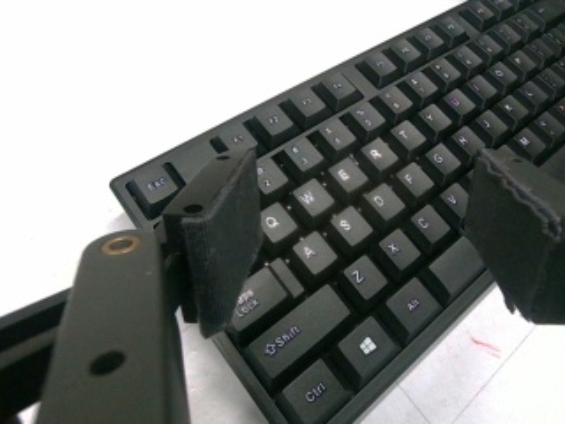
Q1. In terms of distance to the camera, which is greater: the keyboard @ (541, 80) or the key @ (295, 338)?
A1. keyboard

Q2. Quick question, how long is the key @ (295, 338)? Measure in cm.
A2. 3.8

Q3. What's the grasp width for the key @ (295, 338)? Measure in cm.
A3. 1.7

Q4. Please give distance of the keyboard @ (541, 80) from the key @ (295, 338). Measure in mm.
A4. 190

